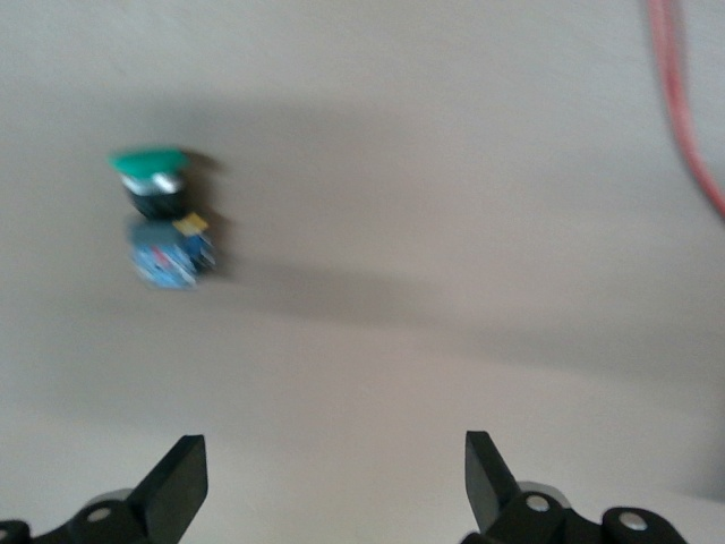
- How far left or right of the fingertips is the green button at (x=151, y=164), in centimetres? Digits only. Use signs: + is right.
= -10.7
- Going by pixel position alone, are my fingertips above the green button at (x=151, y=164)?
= no
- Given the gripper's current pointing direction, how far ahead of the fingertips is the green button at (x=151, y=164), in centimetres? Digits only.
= 8.4
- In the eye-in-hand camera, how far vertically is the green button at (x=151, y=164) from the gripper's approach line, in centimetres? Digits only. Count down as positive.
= -11.6
